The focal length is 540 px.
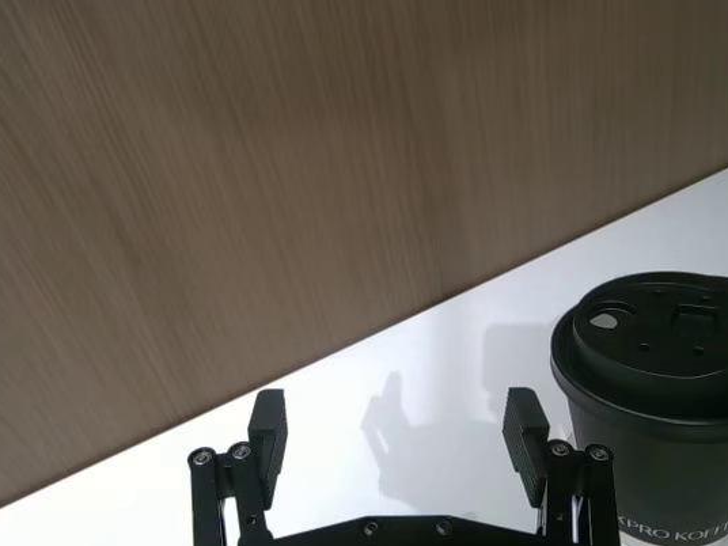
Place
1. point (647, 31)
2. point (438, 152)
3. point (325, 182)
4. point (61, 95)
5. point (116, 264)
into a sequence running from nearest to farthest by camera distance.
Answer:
1. point (61, 95)
2. point (116, 264)
3. point (325, 182)
4. point (438, 152)
5. point (647, 31)

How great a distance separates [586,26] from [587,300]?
0.297m

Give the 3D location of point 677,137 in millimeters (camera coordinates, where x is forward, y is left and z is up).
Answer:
(509, -301, 130)

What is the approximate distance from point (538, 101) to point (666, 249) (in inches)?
6.41

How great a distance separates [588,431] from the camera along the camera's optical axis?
0.200 metres

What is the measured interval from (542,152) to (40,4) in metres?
0.357

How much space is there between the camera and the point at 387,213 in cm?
40.3

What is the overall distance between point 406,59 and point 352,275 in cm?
15.7

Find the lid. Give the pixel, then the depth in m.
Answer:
[683,323], 0.197 m

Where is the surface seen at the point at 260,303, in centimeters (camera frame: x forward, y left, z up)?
(38.4, 7.4, -2.2)

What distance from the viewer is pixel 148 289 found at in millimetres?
346

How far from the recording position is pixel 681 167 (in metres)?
0.527

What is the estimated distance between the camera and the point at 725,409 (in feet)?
0.564

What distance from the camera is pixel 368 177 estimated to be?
0.386 m

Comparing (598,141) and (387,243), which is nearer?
(387,243)

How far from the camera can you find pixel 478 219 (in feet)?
1.450

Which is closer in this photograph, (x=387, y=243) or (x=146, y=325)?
(x=146, y=325)

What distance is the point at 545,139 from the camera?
0.443 m
